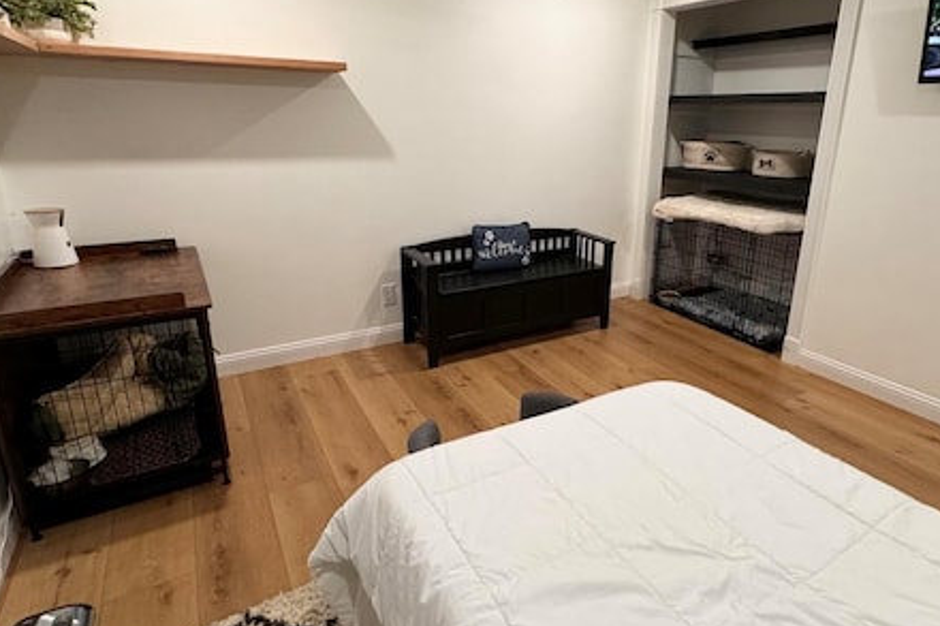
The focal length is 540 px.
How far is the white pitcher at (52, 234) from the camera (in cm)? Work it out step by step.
Endpoints: (47, 207), (57, 268)
Actual size ≈ 25.7 cm
Size in pixels = sqrt((57 - 47)^2 + (268 - 207)^2) = 62 px
Depth = focal length * actual size / size in pixels = 540 * 25.7 / 62 = 223.8 cm
